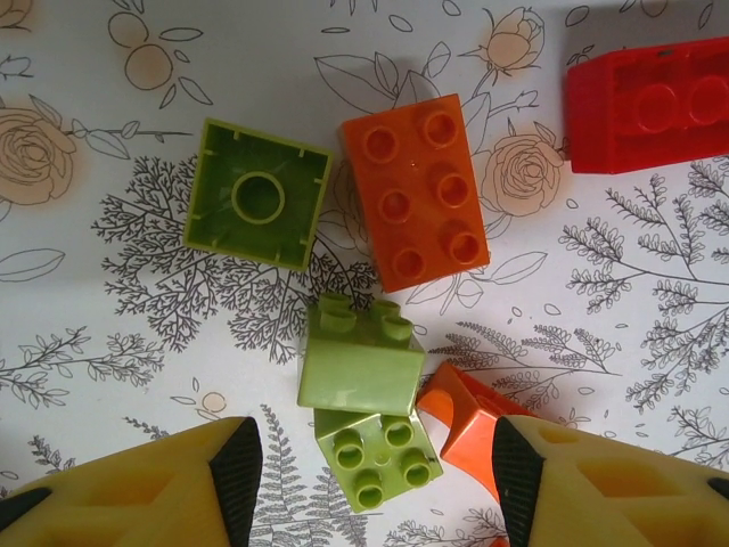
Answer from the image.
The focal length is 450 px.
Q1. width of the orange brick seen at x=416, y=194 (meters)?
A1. 0.031

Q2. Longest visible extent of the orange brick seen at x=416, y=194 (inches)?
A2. 1.8

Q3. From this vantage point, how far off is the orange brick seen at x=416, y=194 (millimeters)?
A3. 119

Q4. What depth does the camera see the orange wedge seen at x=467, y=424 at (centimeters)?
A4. 12.4

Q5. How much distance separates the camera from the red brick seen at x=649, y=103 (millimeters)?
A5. 120

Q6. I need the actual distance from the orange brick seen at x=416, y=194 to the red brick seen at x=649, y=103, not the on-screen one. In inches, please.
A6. 2.7

